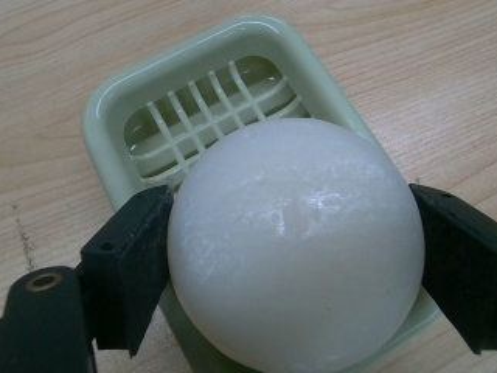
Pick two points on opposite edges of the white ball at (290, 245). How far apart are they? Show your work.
Actual size ≈ 6.0 cm
Edge pixels: (168, 245), (423, 245)
Size in the image = 423 - 168 = 255 px
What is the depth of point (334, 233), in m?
0.071
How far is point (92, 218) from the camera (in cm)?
13.7
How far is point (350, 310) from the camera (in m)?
0.071
